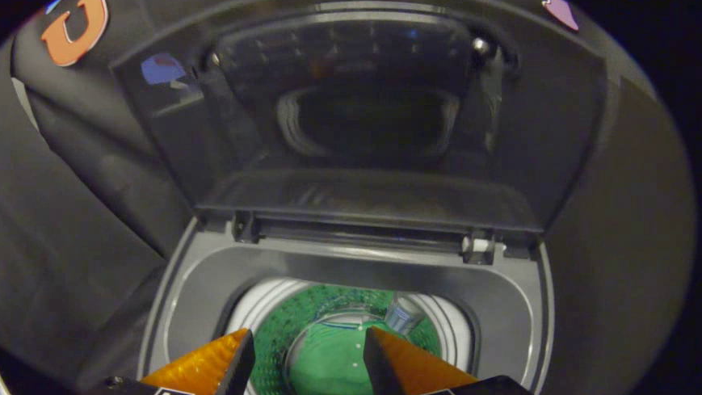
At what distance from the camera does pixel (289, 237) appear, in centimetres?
21.7 centimetres

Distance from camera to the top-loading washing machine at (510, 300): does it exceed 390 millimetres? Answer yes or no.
No

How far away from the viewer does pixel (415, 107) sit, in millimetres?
162 millimetres

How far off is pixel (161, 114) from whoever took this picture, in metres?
0.169 metres

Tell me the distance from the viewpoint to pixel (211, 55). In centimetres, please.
13.6 centimetres

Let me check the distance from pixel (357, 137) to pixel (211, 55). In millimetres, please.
129 millimetres

